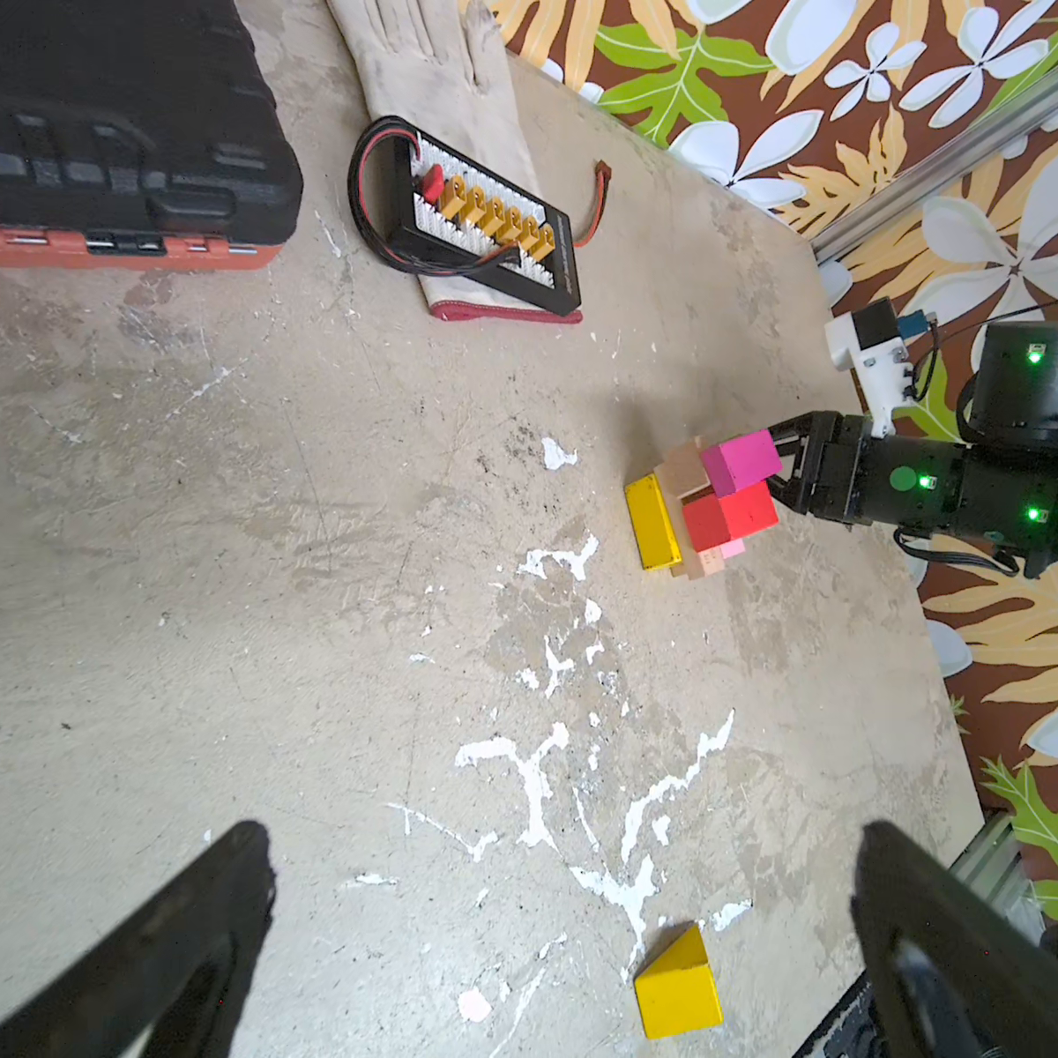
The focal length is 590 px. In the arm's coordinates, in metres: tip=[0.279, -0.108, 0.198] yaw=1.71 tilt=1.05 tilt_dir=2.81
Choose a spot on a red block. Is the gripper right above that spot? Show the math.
Red block: at (722, 519)
Going straight down, the gripper lands at: (251, 834)
Offset right in the picture: about 0.219 m
Offset up in the picture: about 0.157 m
Picture right, in the arm's axes = (cos(yaw), sin(yaw)) = (cos(1.71), sin(1.71)) = (-0.139, 0.990)
Picture up, in the arm's axes = (-sin(yaw), cos(yaw)) = (-0.990, -0.139)
Move = offset right * picture right + offset up * picture up = 0.219 * (-0.139, 0.990) + 0.157 * (-0.990, -0.139) = (-0.186, 0.195) m
New position = tip + move = (0.279, -0.108) + (-0.186, 0.195) = (0.093, 0.087) m
Length of the move = sqrt((-0.186)^2 + 0.195^2) = 0.269 m
Lined up (within 0.02 m)? 0.269 >= 0.02, so no
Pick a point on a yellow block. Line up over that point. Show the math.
Yellow block: at (675, 986)
Going straight down, the gripper lands at: (251, 834)
Offset right in the picture: about 0.218 m
Offset up in the picture: about -0.073 m
Picture right, in the arm's axes = (cos(yaw), sin(yaw)) = (cos(1.71), sin(1.71)) = (-0.139, 0.990)
Picture up, in the arm's axes = (-sin(yaw), cos(yaw)) = (-0.990, -0.139)
Move = offset right * picture right + offset up * picture up = 0.218 * (-0.139, 0.990) + (-0.073) * (-0.990, -0.139) = (0.042, 0.226) m
New position = tip + move = (0.279, -0.108) + (0.042, 0.226) = (0.321, 0.118) m
Length of the move = sqrt(0.042^2 + 0.226^2) = 0.230 m
Lined up already (within 0.02 m)? 0.230 >= 0.02, so no
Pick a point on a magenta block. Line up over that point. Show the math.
Magenta block: at (740, 460)
Going straight down, the gripper lands at: (251, 834)
Offset right in the picture: about 0.217 m
Offset up in the picture: about 0.187 m
Picture right, in the arm's axes = (cos(yaw), sin(yaw)) = (cos(1.71), sin(1.71)) = (-0.139, 0.990)
Picture up, in the arm's axes = (-sin(yaw), cos(yaw)) = (-0.990, -0.139)
Move = offset right * picture right + offset up * picture up = 0.217 * (-0.139, 0.990) + 0.187 * (-0.990, -0.139) = (-0.215, 0.189) m
New position = tip + move = (0.279, -0.108) + (-0.215, 0.189) = (0.064, 0.081) m
Length of the move = sqrt((-0.215)^2 + 0.189^2) = 0.286 m
Lined up already (within 0.02 m)? 0.286 >= 0.02, so no
